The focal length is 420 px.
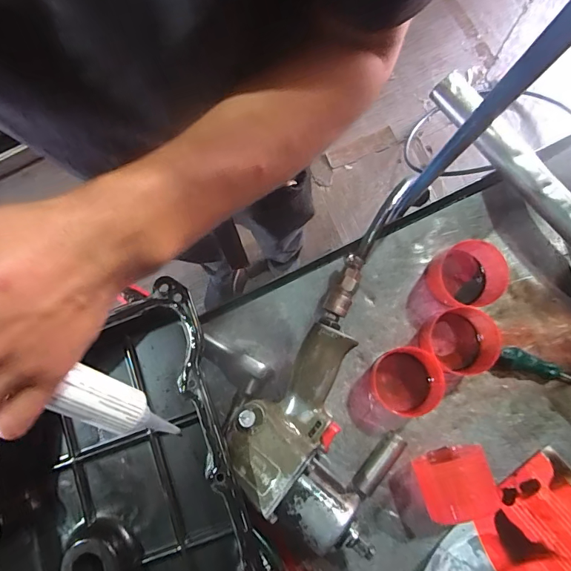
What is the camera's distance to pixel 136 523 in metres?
0.41

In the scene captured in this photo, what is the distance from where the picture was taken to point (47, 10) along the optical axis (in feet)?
0.67

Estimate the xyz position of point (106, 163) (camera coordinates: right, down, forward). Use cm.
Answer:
(-14.4, -9.8, 34.1)

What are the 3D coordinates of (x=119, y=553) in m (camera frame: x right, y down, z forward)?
(-0.158, 0.254, 0.401)

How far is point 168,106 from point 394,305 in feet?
1.00

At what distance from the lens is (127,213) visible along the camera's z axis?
224 mm

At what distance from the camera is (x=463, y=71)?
56.30 inches

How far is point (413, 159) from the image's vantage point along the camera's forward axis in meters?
1.36

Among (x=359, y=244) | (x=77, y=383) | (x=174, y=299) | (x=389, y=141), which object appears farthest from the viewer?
(x=389, y=141)

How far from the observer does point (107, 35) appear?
0.21 meters

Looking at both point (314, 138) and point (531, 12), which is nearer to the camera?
point (314, 138)

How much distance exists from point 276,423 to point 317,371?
0.06 m

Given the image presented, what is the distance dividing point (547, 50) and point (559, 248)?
0.36m

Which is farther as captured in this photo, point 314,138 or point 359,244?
point 359,244

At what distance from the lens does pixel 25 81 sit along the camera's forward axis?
0.25 m

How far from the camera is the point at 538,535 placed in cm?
40.8

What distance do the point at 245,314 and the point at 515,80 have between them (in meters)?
0.34

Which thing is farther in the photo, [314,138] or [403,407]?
[403,407]

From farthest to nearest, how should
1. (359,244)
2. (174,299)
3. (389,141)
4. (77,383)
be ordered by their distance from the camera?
(389,141)
(359,244)
(174,299)
(77,383)

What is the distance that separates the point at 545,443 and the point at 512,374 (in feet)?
0.24

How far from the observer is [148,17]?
0.675 feet

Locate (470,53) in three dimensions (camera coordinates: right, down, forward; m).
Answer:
(0.627, -0.785, 1.434)

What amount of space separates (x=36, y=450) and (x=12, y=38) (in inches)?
15.22
